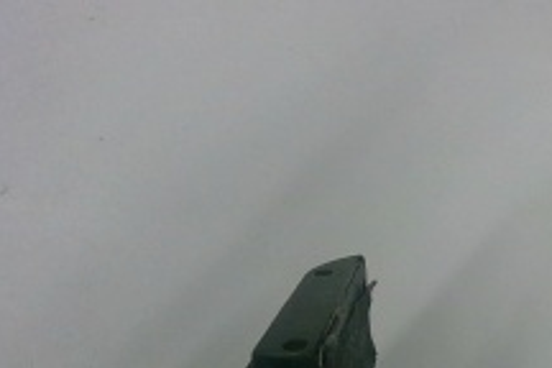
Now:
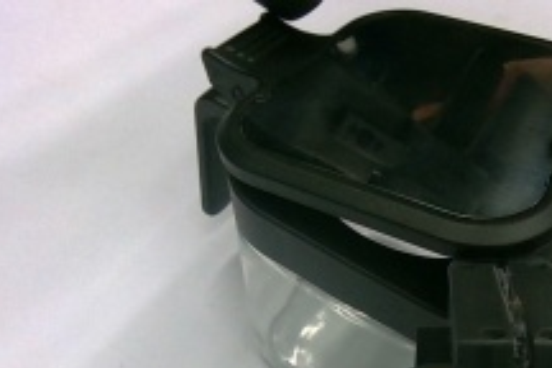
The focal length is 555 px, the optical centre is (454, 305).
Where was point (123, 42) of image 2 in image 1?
out of view
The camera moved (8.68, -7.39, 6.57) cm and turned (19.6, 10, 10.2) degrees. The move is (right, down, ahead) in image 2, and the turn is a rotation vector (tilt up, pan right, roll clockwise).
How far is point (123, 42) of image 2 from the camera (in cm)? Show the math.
In image 1: out of view, so can't triangulate
Depth ≈ 24.5 cm
